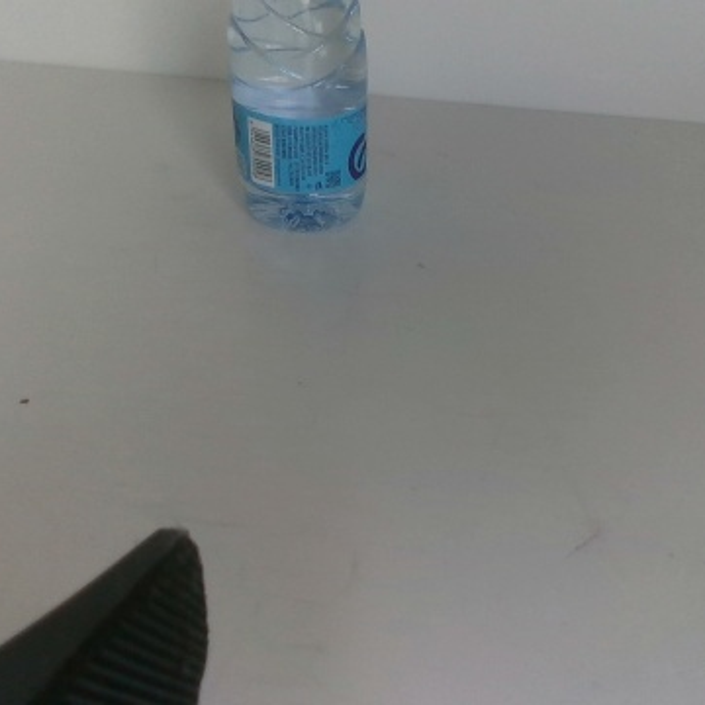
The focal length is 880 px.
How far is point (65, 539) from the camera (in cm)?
28.7
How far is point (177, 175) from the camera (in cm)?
51.0
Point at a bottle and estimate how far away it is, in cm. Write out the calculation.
Position in the image: (296, 38)
Edge pixels: (234, 115), (365, 115)
Span in the image = 365 - 234 = 131 px
Physical span: about 6.4 cm
Distance from the camera = focal length * physical span / span in the image = 880 * 6.4 / 131 = 43.0 cm
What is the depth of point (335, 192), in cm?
45.2
